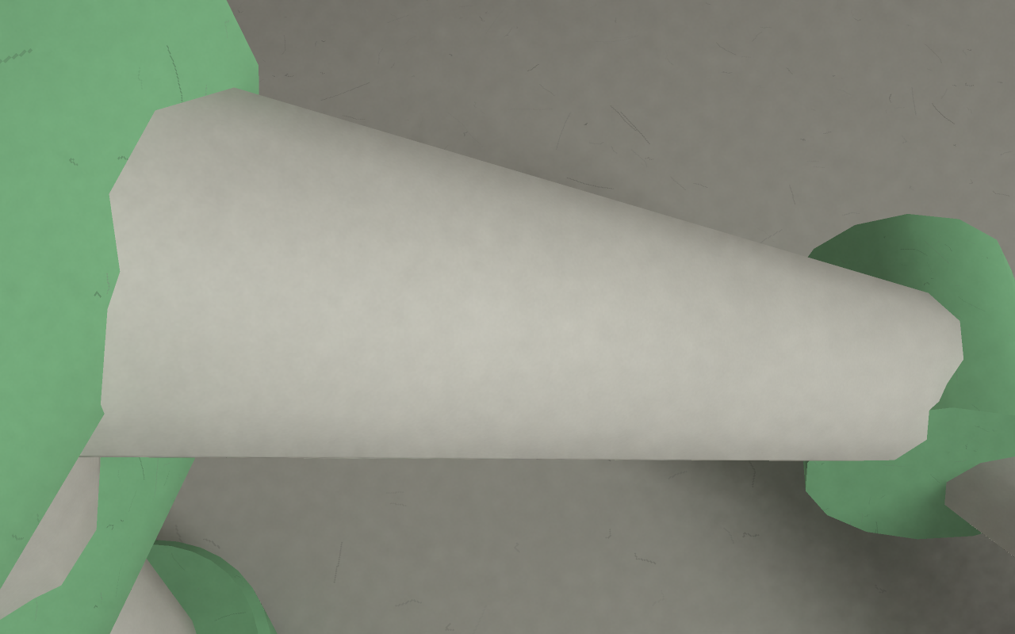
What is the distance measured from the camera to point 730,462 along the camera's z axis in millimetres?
418

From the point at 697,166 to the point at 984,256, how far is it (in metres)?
0.262

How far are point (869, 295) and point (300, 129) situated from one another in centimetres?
19.6

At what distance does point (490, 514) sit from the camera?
0.398 m

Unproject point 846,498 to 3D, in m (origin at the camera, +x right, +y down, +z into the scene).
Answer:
(0.137, 0.074, 0.333)

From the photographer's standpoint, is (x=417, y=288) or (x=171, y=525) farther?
(x=171, y=525)

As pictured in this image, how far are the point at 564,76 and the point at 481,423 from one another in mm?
529

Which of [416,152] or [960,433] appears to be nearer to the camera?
[416,152]

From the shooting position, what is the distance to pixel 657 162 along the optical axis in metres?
0.580

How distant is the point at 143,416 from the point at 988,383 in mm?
275

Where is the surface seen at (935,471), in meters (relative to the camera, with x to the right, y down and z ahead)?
(0.161, 0.058, 0.309)

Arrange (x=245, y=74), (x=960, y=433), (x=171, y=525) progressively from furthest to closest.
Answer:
(x=171, y=525)
(x=960, y=433)
(x=245, y=74)

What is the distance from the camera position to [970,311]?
1.016 feet

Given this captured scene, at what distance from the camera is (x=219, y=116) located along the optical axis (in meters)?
0.133

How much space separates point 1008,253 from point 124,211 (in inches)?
21.65

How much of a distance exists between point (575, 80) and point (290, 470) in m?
0.388

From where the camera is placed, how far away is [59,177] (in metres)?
0.106

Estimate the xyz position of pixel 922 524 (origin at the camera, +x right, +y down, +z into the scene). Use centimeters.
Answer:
(17.0, 8.5, 33.8)

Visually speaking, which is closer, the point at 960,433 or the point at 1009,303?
the point at 960,433

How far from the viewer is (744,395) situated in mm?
216

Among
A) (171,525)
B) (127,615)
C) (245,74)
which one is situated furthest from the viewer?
(171,525)

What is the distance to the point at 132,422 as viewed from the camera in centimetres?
12.9

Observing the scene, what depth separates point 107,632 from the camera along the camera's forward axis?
228mm
